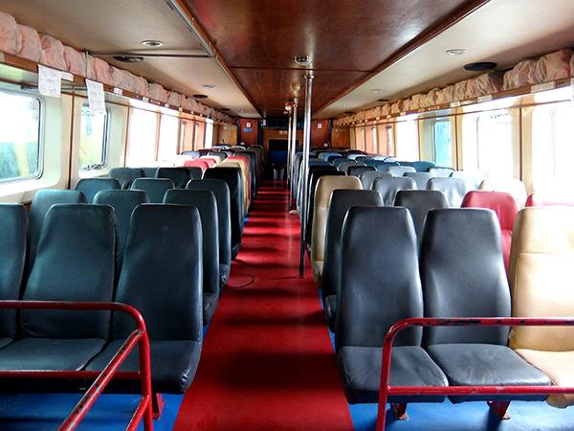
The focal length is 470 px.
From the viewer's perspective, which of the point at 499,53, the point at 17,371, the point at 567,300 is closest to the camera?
the point at 17,371

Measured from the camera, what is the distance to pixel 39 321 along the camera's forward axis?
2.47 metres

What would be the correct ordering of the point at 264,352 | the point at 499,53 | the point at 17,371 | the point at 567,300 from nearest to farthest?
the point at 17,371 → the point at 567,300 → the point at 264,352 → the point at 499,53

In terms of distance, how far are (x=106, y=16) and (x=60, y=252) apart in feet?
6.16

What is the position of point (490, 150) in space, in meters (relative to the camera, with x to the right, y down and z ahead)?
(2.93, -0.93, 6.80)

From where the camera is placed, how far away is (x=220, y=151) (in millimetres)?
11781

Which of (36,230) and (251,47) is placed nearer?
(36,230)

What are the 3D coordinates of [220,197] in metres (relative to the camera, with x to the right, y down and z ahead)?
(-0.60, -0.16, 4.27)

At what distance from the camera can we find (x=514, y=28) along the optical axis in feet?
11.7

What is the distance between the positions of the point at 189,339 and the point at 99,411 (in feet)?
2.05

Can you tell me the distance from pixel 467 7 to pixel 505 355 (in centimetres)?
222

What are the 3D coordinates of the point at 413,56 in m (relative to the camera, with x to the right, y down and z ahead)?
(1.30, -1.63, 4.84)

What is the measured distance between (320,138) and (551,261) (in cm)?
1839

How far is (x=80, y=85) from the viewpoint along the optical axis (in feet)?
15.1

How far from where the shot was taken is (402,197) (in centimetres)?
378

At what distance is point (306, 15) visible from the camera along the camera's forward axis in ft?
11.5

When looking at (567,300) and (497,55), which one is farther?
(497,55)

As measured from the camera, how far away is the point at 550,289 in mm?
2475

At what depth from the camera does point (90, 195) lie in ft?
14.8

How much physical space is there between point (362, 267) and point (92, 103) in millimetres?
3415

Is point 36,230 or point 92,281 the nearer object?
point 92,281

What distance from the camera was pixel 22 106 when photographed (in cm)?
461

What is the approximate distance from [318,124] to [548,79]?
1625 centimetres
